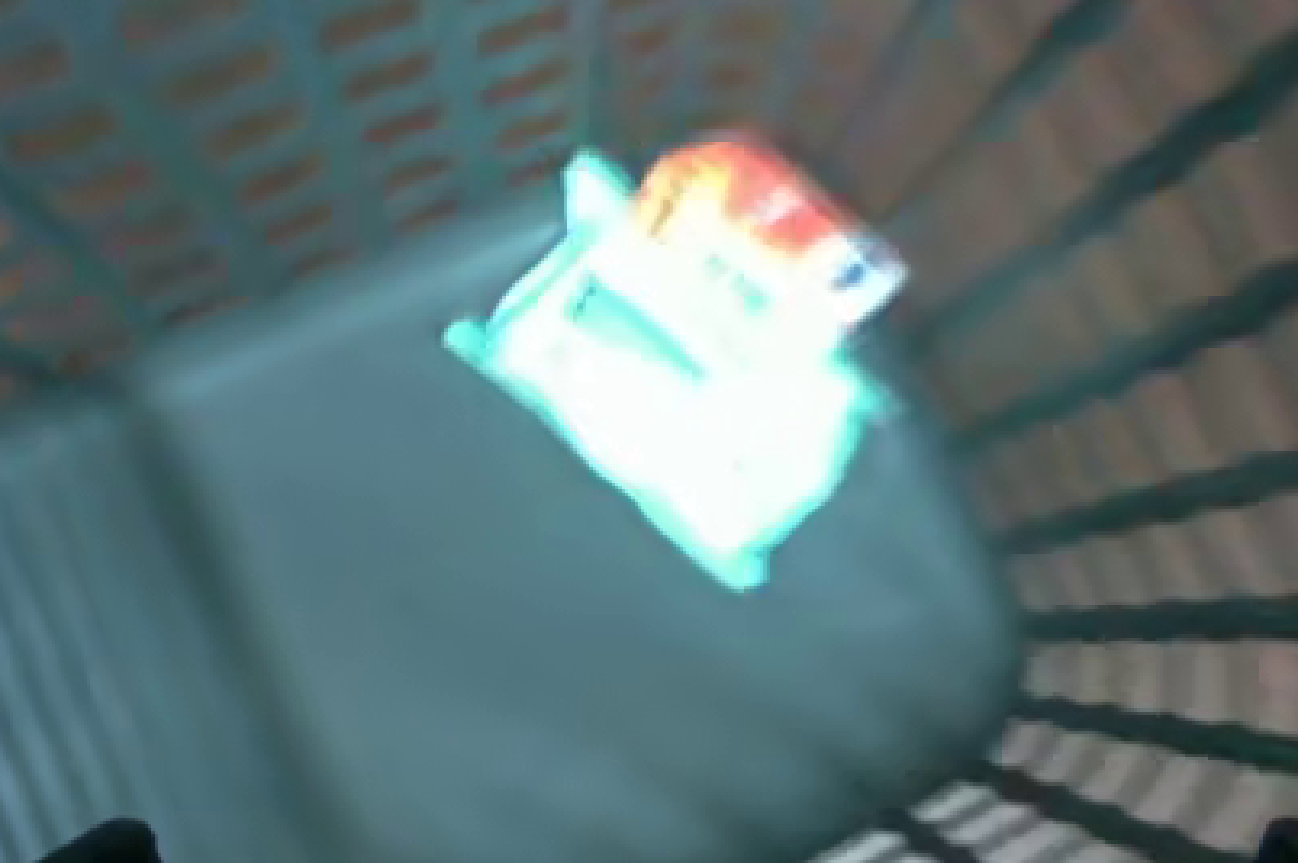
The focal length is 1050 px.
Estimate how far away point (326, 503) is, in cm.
33.7
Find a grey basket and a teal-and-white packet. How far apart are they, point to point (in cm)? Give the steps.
Grey basket: pixel (1222, 581), depth: about 25.3 cm
Teal-and-white packet: pixel (681, 349), depth: about 33.5 cm
Gap across the image: about 14.6 cm
Depth gap = 33.5 - 25.3 = 8.2 cm
Distance = sqrt(gap across the image^2 + depth gap^2) = sqrt(14.6^2 + 8.2^2) = 16.7 cm
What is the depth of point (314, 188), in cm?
28.7
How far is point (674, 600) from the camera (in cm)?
34.5
